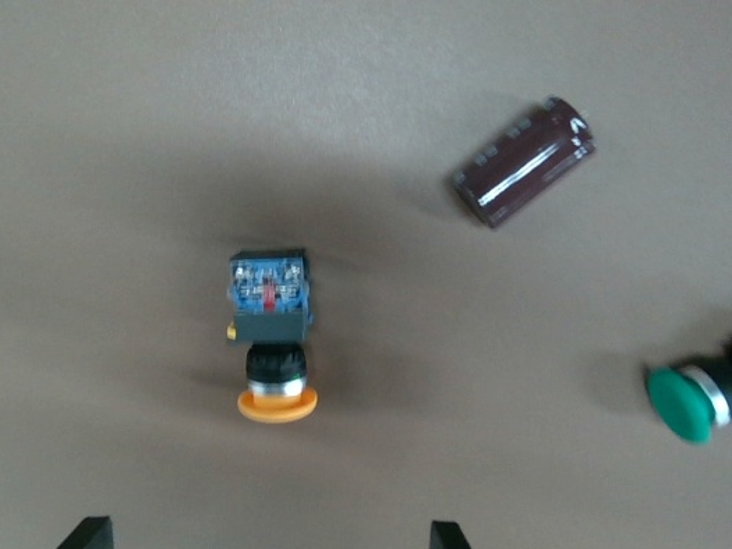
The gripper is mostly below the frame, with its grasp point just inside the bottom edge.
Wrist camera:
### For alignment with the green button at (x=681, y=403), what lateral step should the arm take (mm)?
Something like 187 millimetres to the right.

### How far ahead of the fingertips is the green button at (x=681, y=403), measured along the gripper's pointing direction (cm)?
Looks like 9.0 centimetres.

